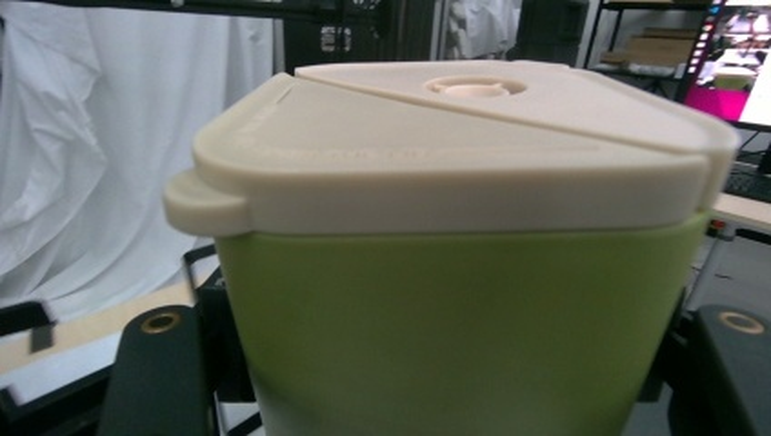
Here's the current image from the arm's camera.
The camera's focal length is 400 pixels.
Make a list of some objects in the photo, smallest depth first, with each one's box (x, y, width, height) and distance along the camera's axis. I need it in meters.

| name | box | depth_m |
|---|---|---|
| black keyboard | [724, 171, 47, 32] | 1.114 |
| computer monitor | [678, 0, 93, 133] | 1.135 |
| white curtain | [0, 2, 273, 318] | 1.359 |
| cardboard box | [642, 27, 56, 15] | 2.296 |
| white curtain | [444, 0, 78, 60] | 2.426 |
| cardboard box | [624, 36, 69, 31] | 2.461 |
| cardboard box | [600, 51, 27, 14] | 2.614 |
| black metal shelf | [589, 67, 91, 31] | 2.619 |

